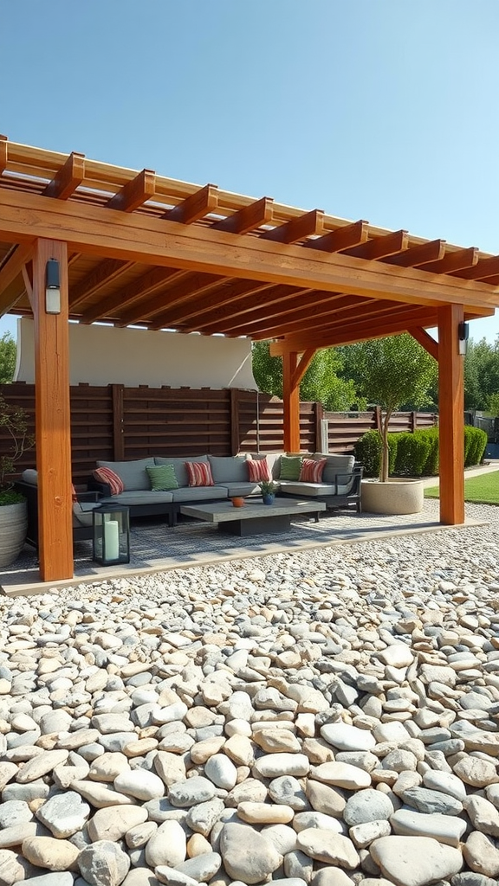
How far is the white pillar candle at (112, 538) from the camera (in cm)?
536.3
